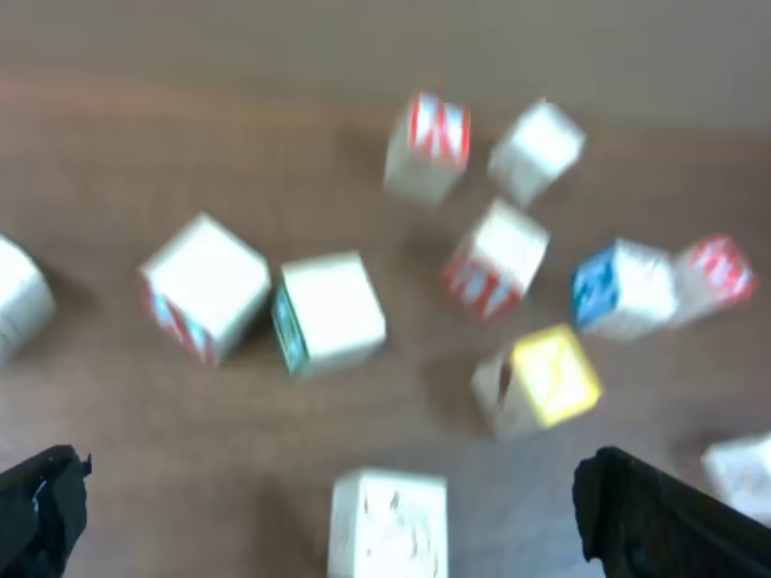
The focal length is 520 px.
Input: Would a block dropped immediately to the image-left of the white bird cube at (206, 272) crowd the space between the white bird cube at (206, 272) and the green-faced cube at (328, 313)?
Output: No
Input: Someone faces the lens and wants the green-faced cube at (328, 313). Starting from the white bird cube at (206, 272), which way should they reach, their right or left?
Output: Left
